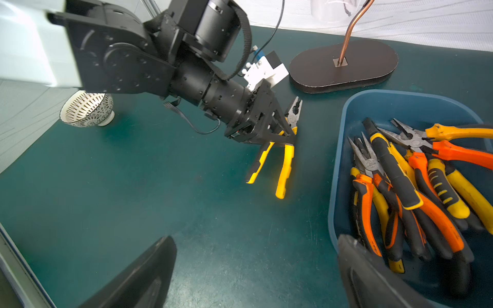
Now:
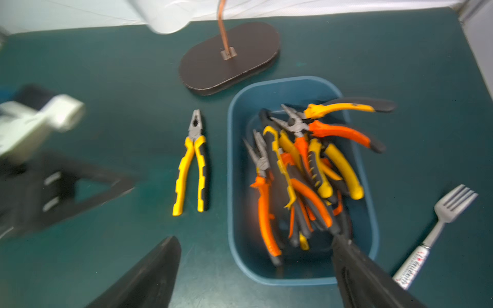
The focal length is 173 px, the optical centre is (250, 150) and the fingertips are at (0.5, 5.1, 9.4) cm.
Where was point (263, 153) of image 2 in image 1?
[372, 155]
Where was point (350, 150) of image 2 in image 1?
[488, 182]
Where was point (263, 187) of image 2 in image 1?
[369, 185]
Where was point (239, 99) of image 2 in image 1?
[355, 99]
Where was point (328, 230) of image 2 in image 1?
[454, 256]
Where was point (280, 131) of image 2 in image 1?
[389, 142]
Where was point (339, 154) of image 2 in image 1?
[469, 184]
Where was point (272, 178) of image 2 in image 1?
[377, 181]
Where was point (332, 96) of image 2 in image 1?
[466, 121]
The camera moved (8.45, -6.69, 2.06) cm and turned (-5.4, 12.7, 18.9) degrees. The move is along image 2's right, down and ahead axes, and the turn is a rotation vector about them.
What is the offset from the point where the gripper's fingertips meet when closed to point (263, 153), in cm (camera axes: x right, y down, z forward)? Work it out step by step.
In image 1: (372, 155)
Lens distortion: small
Without the rotation = (372, 155) rotated by (5.4, -12.7, -18.9) degrees = (316, 109)
Shift in x = 316 - 263 = 53 px
Pixels from centre = 316 - 250 = 66 px
Depth = (focal length * move right - pixels from centre * move ahead) / shift = (173 * 8.45 - 66 * 2.06) / 53 = (1461.85 - 135.96) / 53 = 1325.89 / 53 = 25.0 cm
Right of the camera = (x - centre x) * depth / focal length = (263 - 250) * 25.0 / 173 = 1.9 cm
Down from the camera = (y - centre y) * depth / focal length = (153 - 150) * 25.0 / 173 = 0.4 cm
From the fingertips = (right, down, depth) - fingertips = (1.9, 0.4, 25.0) - (0.5, 5.1, 9.4) = (1.4, -4.7, 15.6) cm
If I closed now, would that point be between the fingertips? no
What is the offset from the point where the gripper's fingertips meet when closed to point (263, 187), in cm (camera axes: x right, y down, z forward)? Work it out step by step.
In image 1: (369, 185)
Lens distortion: small
Without the rotation = (369, 185) rotated by (5.4, -12.7, -18.9) degrees = (321, 136)
Shift in x = 321 - 263 = 58 px
Pixels from centre = 321 - 250 = 71 px
Depth = (focal length * move right - pixels from centre * move ahead) / shift = (173 * 8.45 - 71 * 2.06) / 58 = (1461.85 - 146.26) / 58 = 1315.59 / 58 = 22.7 cm
Right of the camera ≈ 1.6 cm
Down from the camera ≈ 4.5 cm
From the fingertips = (right, down, depth) - fingertips = (1.6, 4.5, 22.7) - (0.5, 5.1, 9.4) = (1.1, -0.6, 13.3) cm
If I closed now, would that point be between the fingertips? no
